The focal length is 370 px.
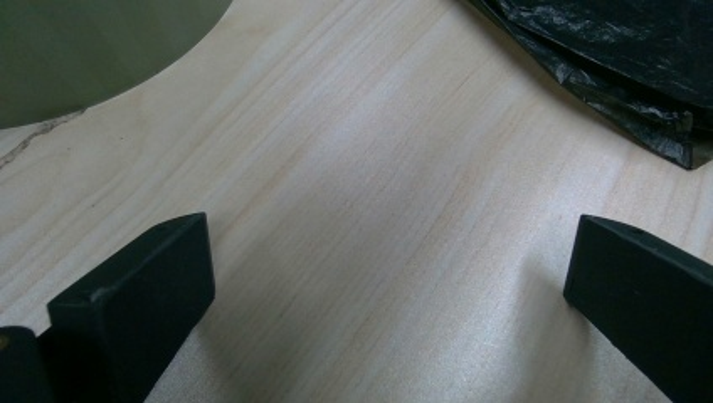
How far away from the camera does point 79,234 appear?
0.104m

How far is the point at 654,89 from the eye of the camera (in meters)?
0.122

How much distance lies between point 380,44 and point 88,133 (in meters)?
0.107

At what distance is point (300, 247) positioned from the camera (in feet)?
0.338

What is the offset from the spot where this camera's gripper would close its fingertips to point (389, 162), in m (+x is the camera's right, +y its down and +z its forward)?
(0.001, -0.020, 0.002)

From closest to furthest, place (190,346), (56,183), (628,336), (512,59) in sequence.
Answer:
(628,336), (190,346), (56,183), (512,59)

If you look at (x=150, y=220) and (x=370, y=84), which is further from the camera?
(x=370, y=84)

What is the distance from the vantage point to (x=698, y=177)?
114mm

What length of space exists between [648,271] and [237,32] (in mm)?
148

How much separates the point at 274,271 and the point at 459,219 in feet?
0.180

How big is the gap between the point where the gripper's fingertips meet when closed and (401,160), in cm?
2.1

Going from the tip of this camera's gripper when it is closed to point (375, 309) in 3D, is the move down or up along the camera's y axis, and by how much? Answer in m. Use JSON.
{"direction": "down", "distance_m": 0.021}

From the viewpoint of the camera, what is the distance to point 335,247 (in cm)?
10.3

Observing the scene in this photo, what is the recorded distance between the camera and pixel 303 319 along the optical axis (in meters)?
0.094

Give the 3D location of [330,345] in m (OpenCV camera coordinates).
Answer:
(-0.007, 0.036, 0.092)

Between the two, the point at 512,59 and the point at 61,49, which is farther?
the point at 512,59

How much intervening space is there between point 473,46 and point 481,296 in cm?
9.6

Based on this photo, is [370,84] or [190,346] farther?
[370,84]

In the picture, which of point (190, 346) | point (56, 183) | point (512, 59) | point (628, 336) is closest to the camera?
point (628, 336)

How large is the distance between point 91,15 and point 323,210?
88mm

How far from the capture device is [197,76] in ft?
0.432

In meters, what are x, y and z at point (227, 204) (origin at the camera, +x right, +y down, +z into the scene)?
(-0.038, 0.001, 0.109)

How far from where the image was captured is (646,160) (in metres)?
0.117

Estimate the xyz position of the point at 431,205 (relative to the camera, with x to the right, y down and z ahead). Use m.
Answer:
(0.022, 0.001, 0.109)

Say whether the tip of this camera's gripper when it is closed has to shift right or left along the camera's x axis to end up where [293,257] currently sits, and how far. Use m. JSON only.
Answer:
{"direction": "left", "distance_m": 0.027}

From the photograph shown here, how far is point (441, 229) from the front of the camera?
0.106 m

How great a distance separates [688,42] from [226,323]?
0.183m
